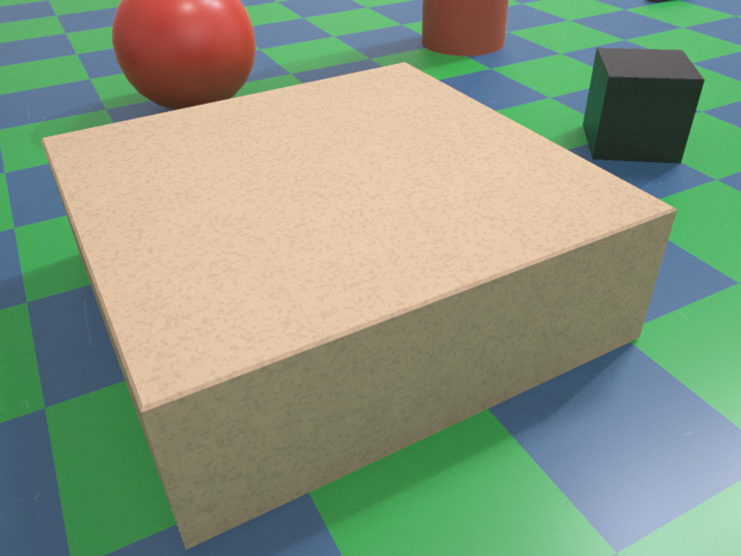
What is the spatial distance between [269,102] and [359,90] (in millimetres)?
38

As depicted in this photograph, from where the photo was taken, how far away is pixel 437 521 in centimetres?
16.9

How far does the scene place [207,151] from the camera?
0.751 ft

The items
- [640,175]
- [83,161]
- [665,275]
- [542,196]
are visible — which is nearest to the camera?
[542,196]

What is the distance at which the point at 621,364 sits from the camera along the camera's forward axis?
0.214 metres

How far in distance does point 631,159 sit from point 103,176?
24.4cm

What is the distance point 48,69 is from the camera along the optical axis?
1.488 feet

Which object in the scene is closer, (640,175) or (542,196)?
(542,196)

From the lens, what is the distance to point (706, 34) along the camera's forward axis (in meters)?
0.488

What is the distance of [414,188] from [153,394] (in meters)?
0.103

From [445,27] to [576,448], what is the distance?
344 millimetres

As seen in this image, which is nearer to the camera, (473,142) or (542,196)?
(542,196)

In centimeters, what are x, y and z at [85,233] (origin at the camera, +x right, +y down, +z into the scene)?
(-8.1, -1.3, 18.8)

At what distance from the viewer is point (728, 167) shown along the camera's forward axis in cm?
32.1

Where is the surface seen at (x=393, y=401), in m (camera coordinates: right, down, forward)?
(0.006, 0.032, 0.174)

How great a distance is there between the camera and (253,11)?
0.563 meters

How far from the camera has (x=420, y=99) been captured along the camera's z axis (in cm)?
26.3
